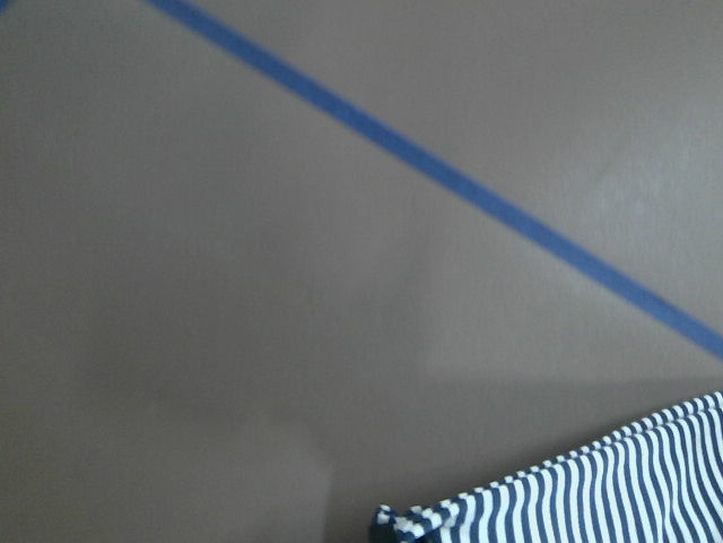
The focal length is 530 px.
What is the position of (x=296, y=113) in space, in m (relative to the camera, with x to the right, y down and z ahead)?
(-0.029, -0.071, 0.232)

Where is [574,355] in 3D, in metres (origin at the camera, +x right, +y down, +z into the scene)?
(0.095, 0.036, 0.234)

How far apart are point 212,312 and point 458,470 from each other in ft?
0.395

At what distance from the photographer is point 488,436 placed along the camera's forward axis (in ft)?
0.732

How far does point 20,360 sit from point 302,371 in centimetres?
10.8

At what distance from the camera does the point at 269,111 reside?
0.230 metres

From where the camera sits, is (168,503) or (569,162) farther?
(569,162)

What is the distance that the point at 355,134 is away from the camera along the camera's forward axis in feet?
0.769

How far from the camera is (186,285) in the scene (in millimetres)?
214

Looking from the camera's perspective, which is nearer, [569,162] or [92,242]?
[92,242]

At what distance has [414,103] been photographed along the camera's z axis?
241mm

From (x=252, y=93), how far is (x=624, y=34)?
18.6 cm

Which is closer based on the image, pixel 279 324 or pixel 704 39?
pixel 279 324

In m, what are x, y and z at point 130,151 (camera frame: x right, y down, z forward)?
(-0.097, -0.052, 0.219)

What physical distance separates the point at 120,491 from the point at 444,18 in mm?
247

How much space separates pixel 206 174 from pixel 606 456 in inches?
8.22

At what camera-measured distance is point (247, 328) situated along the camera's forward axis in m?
0.215

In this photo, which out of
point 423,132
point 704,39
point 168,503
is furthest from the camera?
point 704,39

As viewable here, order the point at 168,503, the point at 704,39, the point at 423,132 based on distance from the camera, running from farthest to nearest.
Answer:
the point at 704,39, the point at 423,132, the point at 168,503

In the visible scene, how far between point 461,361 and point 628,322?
0.268ft

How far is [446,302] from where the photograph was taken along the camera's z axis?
0.752 ft

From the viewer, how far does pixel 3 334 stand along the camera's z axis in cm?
20.0

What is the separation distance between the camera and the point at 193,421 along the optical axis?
0.679 feet
